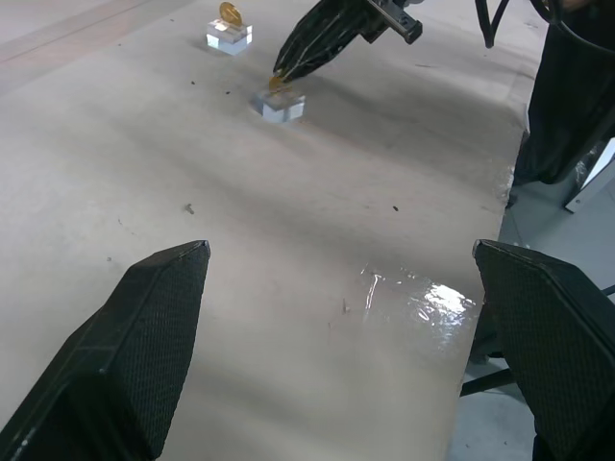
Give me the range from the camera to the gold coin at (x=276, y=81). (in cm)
27.8 cm.
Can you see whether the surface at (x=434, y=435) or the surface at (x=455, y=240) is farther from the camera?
The surface at (x=455, y=240).
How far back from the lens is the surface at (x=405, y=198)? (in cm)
25.6 cm.
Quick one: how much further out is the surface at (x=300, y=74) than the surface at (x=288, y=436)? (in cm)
11.3 cm.
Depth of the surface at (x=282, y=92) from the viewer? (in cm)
28.8 cm.
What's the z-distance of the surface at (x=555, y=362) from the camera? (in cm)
6.8 cm.
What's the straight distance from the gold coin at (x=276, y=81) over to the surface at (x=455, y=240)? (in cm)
16.9 cm.
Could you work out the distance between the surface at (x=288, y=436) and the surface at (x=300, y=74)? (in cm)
22.9 cm.
